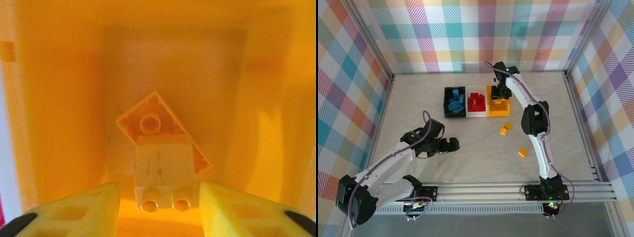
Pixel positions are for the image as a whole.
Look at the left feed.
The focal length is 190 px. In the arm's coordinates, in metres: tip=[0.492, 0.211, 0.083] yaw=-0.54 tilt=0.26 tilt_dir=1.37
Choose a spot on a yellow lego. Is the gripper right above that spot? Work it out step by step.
Yellow lego: pixel (163, 170)
Spot straight below the gripper: (158, 191)
Gap right in the picture ≈ 0.003 m
Gap up in the picture ≈ 0.007 m
Picture right, in the arm's axes = (cos(yaw), sin(yaw)) = (cos(-0.54), sin(-0.54)) = (0.858, -0.514)
Picture up, in the arm's axes = (-sin(yaw), cos(yaw)) = (0.514, 0.858)
Move = gap right * picture right + gap up * picture up = 0.003 * (0.858, -0.514) + 0.007 * (0.514, 0.858) = (0.006, 0.004) m
Goal = tip + move = (0.492, 0.211) + (0.006, 0.004) = (0.498, 0.215) m
Distance to move = sqrt(0.006^2 + 0.004^2) = 0.007 m
Lined up (within 0.02 m)? 0.007 < 0.02, so yes
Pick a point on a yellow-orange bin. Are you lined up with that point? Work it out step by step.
Yellow-orange bin: pixel (59, 98)
Spot straight below the gripper: (158, 191)
Gap right in the picture ≈ -0.051 m
Gap up in the picture ≈ 0.044 m
Picture right, in the arm's axes = (cos(yaw), sin(yaw)) = (cos(-0.54), sin(-0.54)) = (0.858, -0.514)
Picture up, in the arm's axes = (-sin(yaw), cos(yaw)) = (0.514, 0.858)
Move = gap right * picture right + gap up * picture up = -0.051 * (0.858, -0.514) + 0.044 * (0.514, 0.858) = (-0.021, 0.064) m
Goal = tip + move = (0.492, 0.211) + (-0.021, 0.064) = (0.471, 0.275) m
Distance to move = sqrt((-0.021)^2 + 0.064^2) = 0.067 m
Lined up (within 0.02 m)? 0.067 >= 0.02, so no
